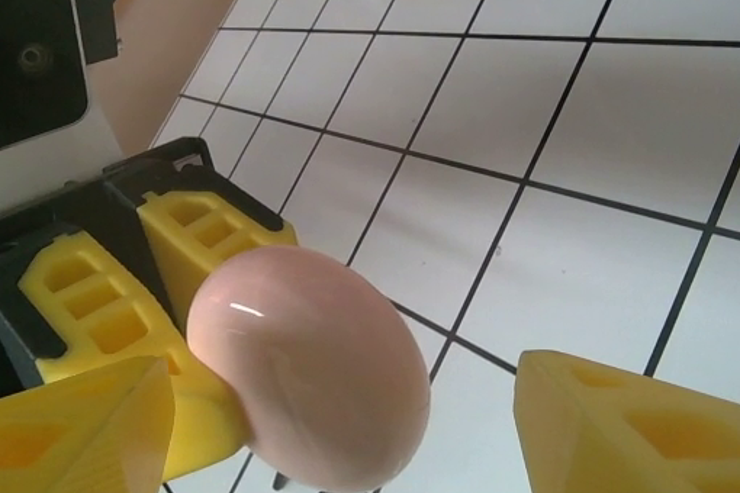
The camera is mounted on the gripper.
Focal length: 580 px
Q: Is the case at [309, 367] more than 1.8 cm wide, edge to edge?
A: yes
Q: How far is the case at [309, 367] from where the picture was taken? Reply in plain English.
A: Roughly 9.5 cm from the viewpoint.
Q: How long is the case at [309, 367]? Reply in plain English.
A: About 4.8 cm.
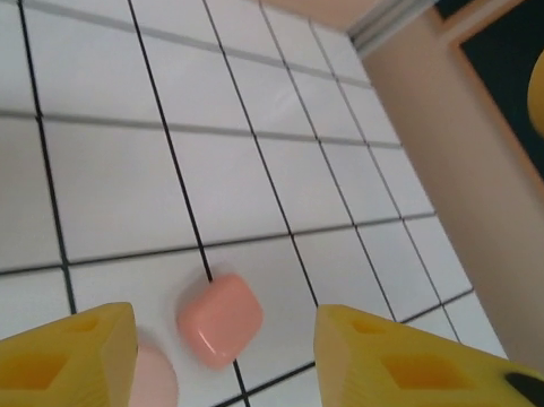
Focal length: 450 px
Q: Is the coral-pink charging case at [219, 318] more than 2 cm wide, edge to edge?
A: yes
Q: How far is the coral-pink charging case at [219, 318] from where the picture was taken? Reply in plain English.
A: Roughly 27.7 cm from the viewpoint.
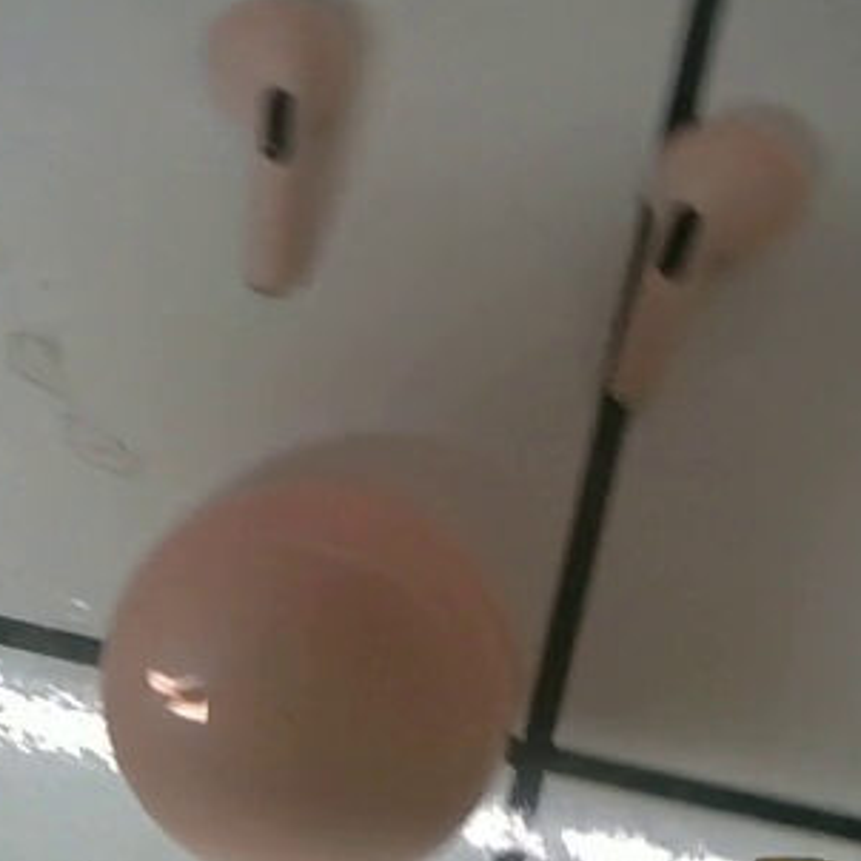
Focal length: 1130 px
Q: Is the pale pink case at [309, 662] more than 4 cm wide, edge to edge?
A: yes
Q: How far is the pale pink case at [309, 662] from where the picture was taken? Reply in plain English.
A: Roughly 13.0 cm from the viewpoint.
